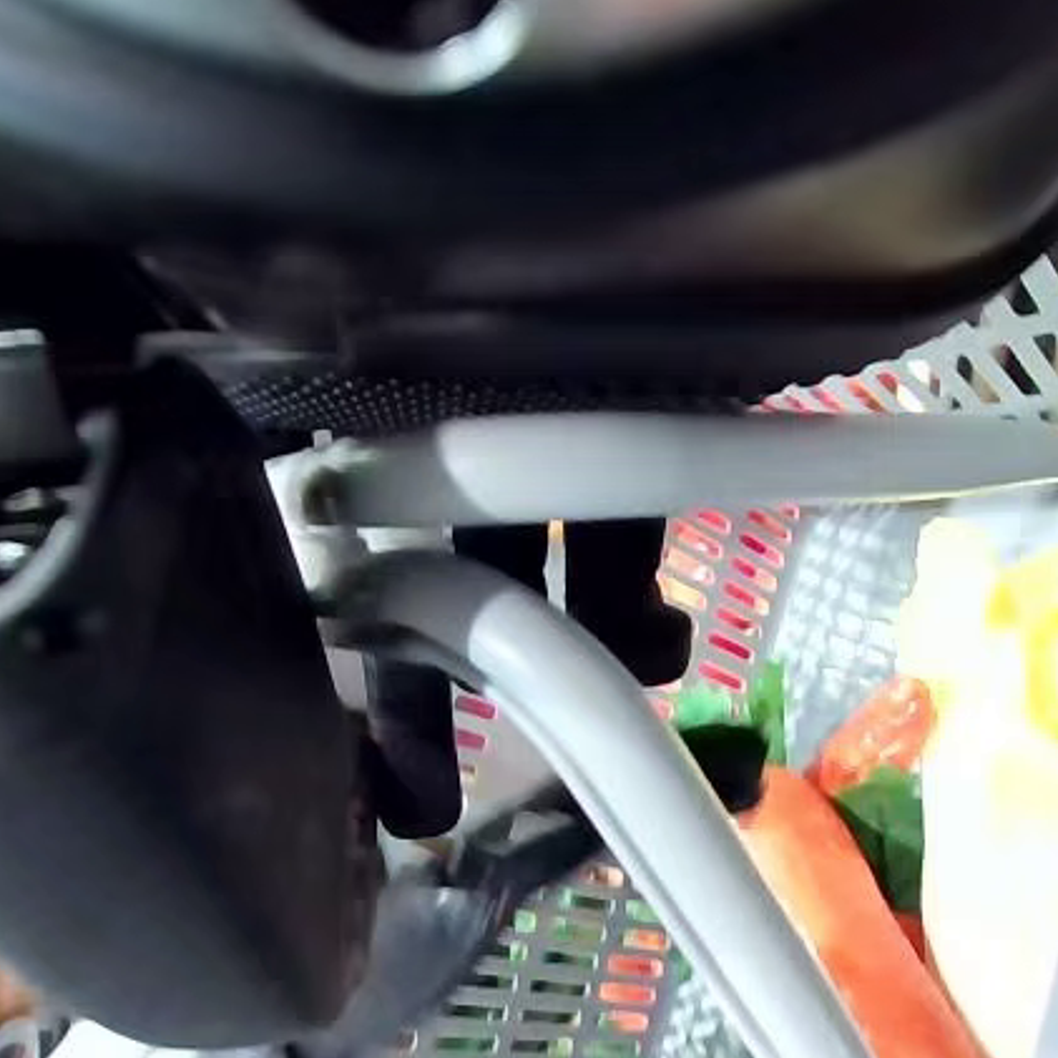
Could a parallel gripper set to 63 mm close around the carrot near (885, 732)? Answer yes or no. yes
How long is the carrot near (885, 732), as best you can tell? (Unit: millimeters) 60
